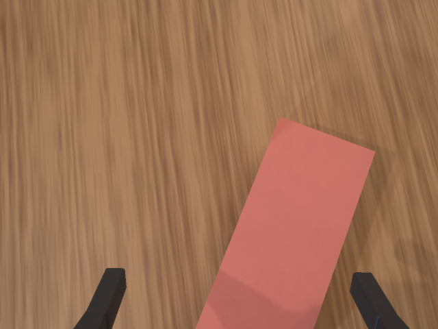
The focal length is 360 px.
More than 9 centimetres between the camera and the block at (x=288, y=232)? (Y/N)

Y.

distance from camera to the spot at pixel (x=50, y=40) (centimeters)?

About 25.1 centimetres.

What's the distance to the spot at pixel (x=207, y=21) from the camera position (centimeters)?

About 24.6 centimetres.

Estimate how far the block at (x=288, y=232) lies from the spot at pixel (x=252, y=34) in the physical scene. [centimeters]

About 13.8 centimetres.

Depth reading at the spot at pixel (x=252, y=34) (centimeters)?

About 24.2 centimetres.

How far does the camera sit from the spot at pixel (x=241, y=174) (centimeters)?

About 22.5 centimetres.

